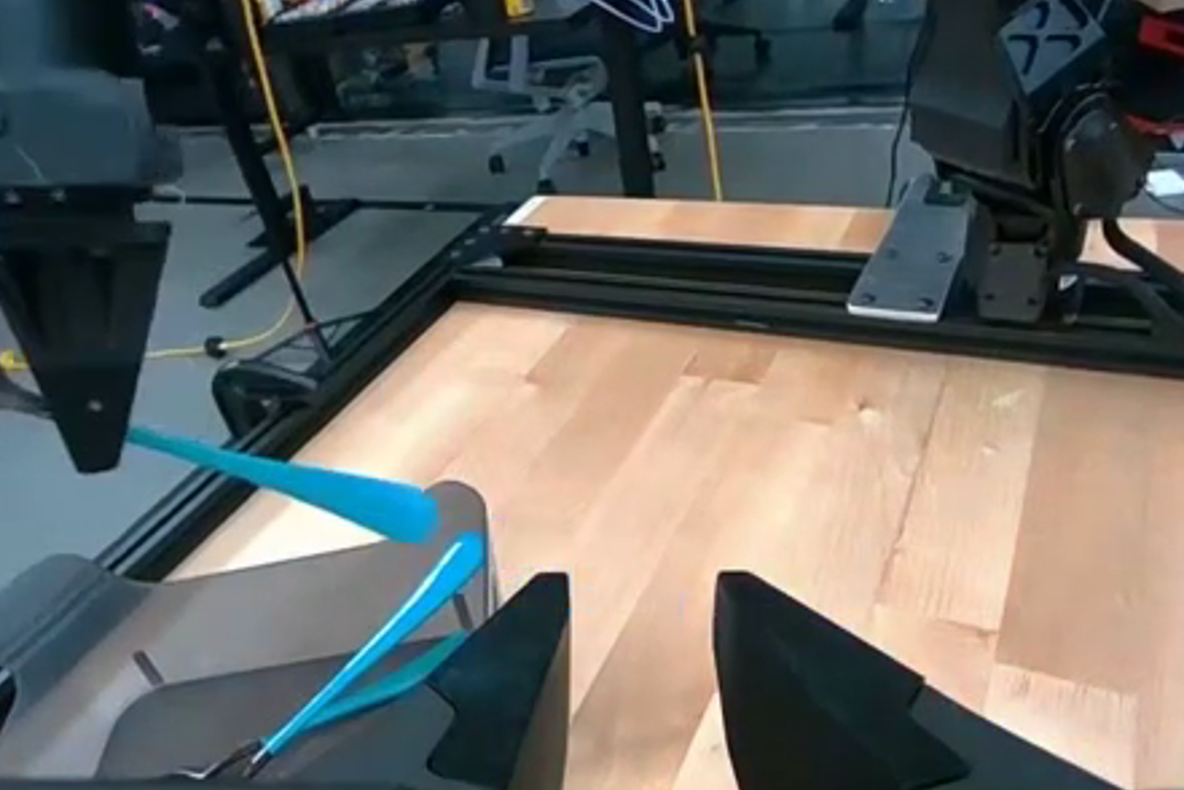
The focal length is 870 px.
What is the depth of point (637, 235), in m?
0.661
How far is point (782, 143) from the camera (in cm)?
289.7
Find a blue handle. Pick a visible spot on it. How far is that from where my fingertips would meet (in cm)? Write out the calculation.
Where the fingertips would meet: at (639, 606), depth ≈ 11.0 cm
Blue handle: at (463, 557), depth ≈ 34.1 cm
Forward = object depth − fingertip depth = 34.1 − 11.0 = 23.1 cm
Right of the fingertips ≈ -4.7 cm
Down from the fingertips ≈ 2.1 cm
Straight-line distance = √(forward² + right² + down²) = √(23.1² + (-4.7)² + 2.1²) = 23.7 cm
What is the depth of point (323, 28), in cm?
194.0
